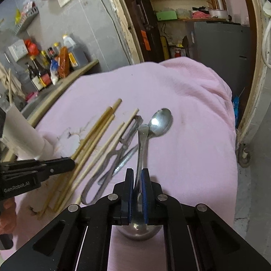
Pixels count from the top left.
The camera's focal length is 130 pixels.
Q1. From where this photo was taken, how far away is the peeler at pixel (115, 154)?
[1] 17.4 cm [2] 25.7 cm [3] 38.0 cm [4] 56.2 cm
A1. [1] 17.4 cm

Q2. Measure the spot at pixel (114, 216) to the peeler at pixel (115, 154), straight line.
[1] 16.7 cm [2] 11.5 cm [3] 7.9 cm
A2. [2] 11.5 cm

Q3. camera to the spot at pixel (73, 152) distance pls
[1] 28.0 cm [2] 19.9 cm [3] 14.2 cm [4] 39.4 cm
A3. [2] 19.9 cm

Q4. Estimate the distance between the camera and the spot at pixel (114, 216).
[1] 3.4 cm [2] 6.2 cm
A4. [2] 6.2 cm

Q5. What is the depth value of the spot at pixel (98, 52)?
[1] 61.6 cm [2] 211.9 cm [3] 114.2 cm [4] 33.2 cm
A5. [1] 61.6 cm

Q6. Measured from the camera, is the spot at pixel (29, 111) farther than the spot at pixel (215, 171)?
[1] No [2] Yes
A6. [2] Yes

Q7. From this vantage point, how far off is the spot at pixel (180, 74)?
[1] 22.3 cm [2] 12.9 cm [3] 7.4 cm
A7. [1] 22.3 cm

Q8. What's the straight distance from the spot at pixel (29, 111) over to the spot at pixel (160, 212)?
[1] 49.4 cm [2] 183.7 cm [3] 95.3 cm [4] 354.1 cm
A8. [3] 95.3 cm

